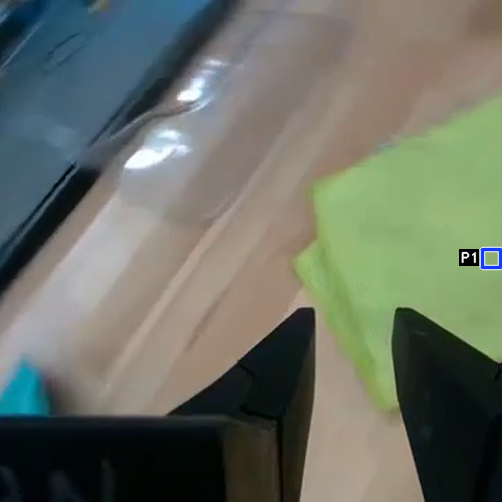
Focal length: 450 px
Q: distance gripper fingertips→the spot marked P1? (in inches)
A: About 6.9 inches
